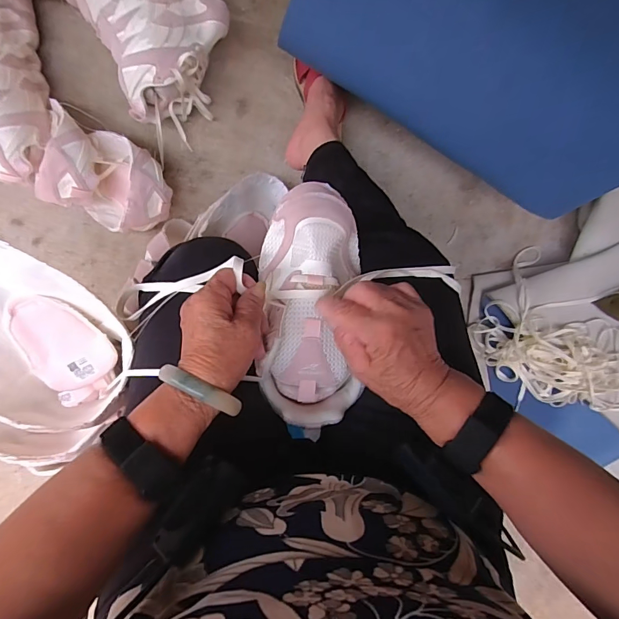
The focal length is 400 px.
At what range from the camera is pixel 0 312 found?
39.8 cm

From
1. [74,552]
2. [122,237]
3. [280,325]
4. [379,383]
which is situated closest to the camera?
[74,552]

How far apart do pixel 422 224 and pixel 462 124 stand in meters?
0.186

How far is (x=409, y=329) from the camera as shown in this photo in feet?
0.995

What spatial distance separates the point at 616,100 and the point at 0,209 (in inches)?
39.81

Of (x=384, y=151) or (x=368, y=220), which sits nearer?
(x=368, y=220)

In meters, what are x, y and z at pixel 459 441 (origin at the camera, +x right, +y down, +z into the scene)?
(0.109, 0.096, 0.288)

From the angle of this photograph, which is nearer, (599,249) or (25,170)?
(25,170)

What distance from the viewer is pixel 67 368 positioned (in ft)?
1.428

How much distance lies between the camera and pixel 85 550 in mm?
226

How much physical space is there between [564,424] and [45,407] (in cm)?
84.9

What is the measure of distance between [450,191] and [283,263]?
522mm

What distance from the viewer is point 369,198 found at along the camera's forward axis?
1.750 ft

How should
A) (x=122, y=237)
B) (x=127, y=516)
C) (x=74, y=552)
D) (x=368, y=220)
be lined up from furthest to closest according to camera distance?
(x=122, y=237), (x=368, y=220), (x=127, y=516), (x=74, y=552)

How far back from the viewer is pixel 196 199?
75.4cm

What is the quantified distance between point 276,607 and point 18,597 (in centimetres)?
13.3

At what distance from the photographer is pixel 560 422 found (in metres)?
0.757

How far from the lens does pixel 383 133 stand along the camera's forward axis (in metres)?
0.772

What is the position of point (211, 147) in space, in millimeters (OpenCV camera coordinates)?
(-183, -304, 743)

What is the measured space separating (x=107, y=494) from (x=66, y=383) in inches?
9.86

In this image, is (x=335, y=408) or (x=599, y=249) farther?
(x=599, y=249)

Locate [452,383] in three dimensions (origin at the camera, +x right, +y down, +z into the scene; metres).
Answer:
(0.110, 0.057, 0.304)

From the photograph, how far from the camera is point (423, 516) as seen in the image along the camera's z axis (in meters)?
0.304
